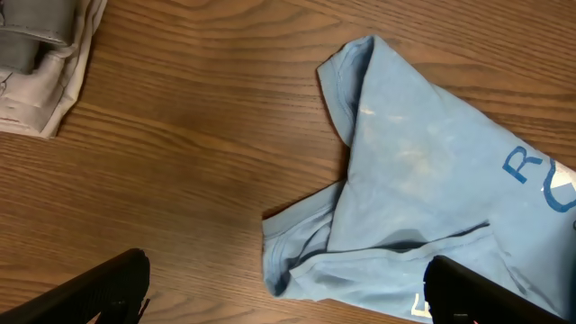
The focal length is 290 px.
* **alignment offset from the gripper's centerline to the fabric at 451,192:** 6 inches right / 3 inches down
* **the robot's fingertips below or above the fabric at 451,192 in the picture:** below
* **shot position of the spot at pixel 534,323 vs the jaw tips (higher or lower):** lower
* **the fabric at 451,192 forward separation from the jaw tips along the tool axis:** 6 inches
